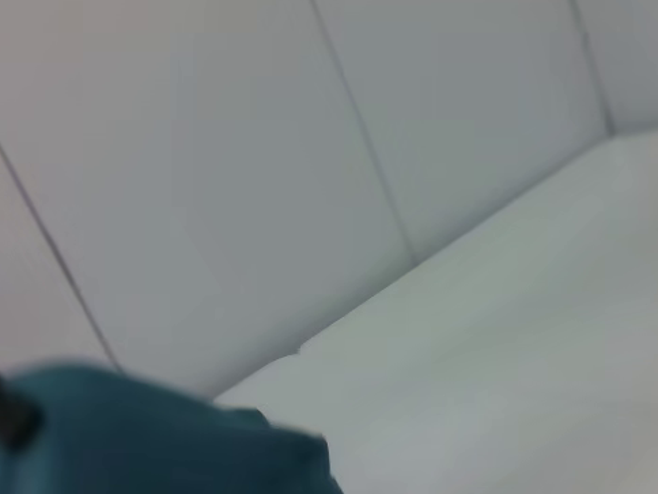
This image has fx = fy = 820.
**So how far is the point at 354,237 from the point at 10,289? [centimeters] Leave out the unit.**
38.1

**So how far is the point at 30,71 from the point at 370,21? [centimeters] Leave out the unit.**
38.0

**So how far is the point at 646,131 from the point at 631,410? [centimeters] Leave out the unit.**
66.1

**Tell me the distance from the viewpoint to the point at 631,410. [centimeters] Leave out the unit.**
51.0

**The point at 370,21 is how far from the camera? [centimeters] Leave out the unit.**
95.5

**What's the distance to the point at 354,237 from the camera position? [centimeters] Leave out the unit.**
96.8

